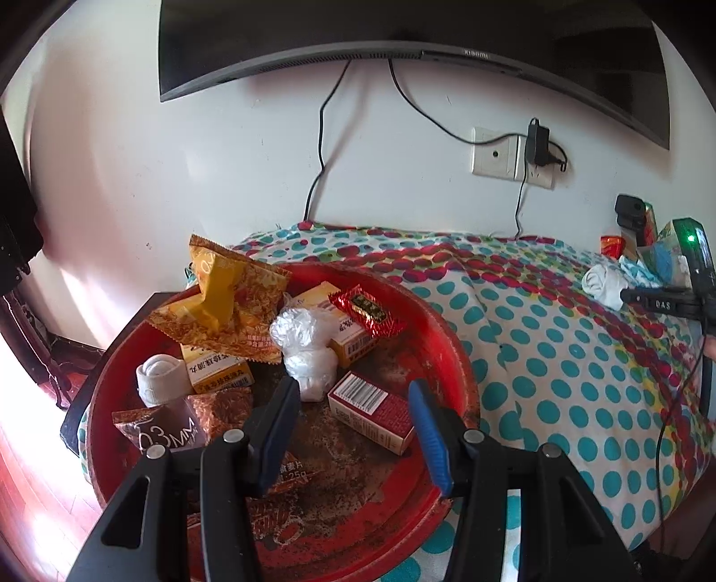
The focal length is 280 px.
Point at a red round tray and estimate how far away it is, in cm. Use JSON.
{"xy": [453, 357], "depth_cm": 19.8}
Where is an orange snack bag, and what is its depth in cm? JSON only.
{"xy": [223, 304], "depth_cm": 20.0}
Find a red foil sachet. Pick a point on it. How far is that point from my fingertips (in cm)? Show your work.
Where the fingertips would meet: pixel (352, 380), depth ≈ 13.1 cm
Red foil sachet: pixel (367, 310), depth ≈ 22.2 cm
Ahead = object depth − fingertip depth = 22.2 − 13.1 = 9.1 cm
Right of the fingertips ≈ 1.1 cm
Down from the fingertips ≈ -3.3 cm
Distance = √(ahead² + right² + down²) = √(9.1² + 1.1² + (-3.3)²) = 9.7 cm
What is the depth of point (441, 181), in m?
0.422
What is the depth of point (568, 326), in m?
0.262
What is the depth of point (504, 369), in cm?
20.6
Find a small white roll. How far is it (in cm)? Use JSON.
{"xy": [158, 378], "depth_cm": 16.7}
